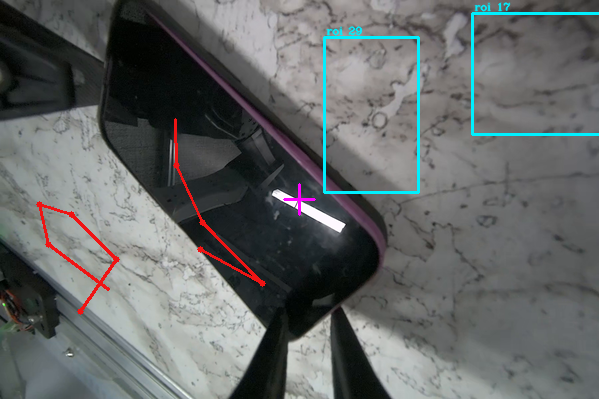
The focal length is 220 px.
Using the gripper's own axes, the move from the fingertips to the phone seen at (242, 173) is 3 centimetres to the left, 5 centimetres up and 3 centimetres forward.
